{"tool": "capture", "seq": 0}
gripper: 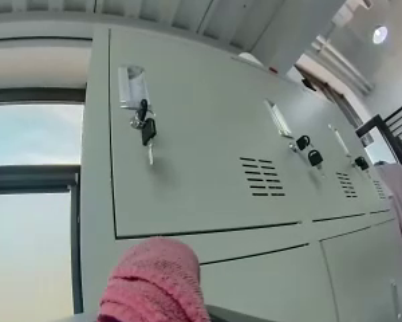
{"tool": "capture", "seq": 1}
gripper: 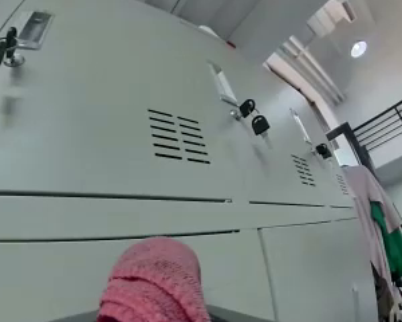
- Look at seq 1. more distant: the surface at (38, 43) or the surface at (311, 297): The surface at (311, 297).
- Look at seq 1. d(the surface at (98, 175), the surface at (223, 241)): 0.125 metres.
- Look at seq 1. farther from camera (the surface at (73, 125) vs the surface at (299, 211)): The surface at (299, 211).
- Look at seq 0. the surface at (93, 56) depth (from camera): 0.292 metres.
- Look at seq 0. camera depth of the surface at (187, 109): 0.306 metres.
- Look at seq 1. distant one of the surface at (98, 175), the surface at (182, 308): The surface at (98, 175).
